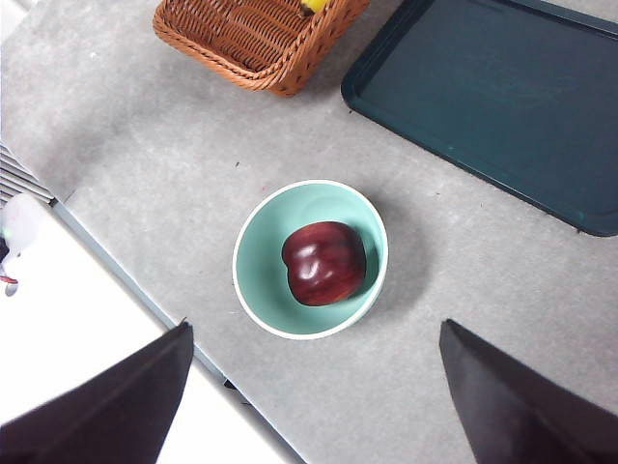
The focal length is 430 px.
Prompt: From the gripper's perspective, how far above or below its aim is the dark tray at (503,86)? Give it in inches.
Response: 2 up

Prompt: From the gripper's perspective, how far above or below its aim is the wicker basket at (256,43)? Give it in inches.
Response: 4 up

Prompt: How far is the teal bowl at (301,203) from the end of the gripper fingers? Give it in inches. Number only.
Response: 9

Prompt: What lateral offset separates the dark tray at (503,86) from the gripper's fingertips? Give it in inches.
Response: 6 to the right

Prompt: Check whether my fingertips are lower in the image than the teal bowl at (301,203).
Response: yes

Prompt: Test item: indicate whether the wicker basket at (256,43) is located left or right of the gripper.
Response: left

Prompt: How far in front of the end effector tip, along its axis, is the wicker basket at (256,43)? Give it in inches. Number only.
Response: 16

